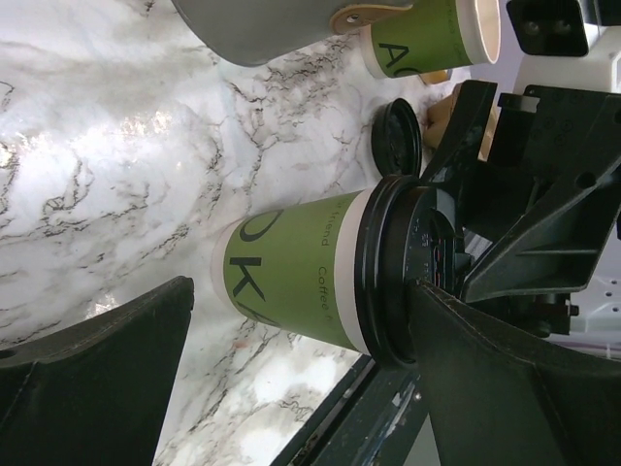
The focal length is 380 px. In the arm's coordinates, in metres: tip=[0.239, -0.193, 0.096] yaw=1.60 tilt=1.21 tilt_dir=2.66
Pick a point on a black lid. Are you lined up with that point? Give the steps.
Black lid: pixel (395, 135)
Going straight down, the gripper lands at: (172, 281)
Error right in the image ≈ 0.253 m
Error up in the image ≈ 0.148 m
Image right, in the arm's axes = (cos(yaw), sin(yaw)) = (cos(1.60), sin(1.60)) = (-0.029, 1.000)
Image up, in the arm's axes = (-sin(yaw), cos(yaw)) = (-1.000, -0.029)
Move = error right × image right + error up × image up = 0.253 × (-0.029, 1.000) + 0.148 × (-1.000, -0.029) = (-0.155, 0.249) m
New position = tip + move = (0.239, -0.193) + (-0.155, 0.249) = (0.084, 0.056) m
Distance to move = √((-0.155)² + 0.249²) = 0.293 m
Lined up (within 0.02 m)? 0.293 ≥ 0.02, so no
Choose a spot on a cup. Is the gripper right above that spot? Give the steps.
Cup: pixel (441, 34)
Going straight down, the gripper lands at: (172, 281)
Error right in the image ≈ 0.190 m
Error up in the image ≈ 0.202 m
Image right, in the arm's axes = (cos(yaw), sin(yaw)) = (cos(1.60), sin(1.60)) = (-0.029, 1.000)
Image up, in the arm's axes = (-sin(yaw), cos(yaw)) = (-1.000, -0.029)
Move = error right × image right + error up × image up = 0.190 × (-0.029, 1.000) + 0.202 × (-1.000, -0.029) = (-0.208, 0.184) m
New position = tip + move = (0.239, -0.193) + (-0.208, 0.184) = (0.031, -0.009) m
Distance to move = √((-0.208)² + 0.184²) = 0.278 m
Lined up (within 0.02 m)? 0.278 ≥ 0.02, so no
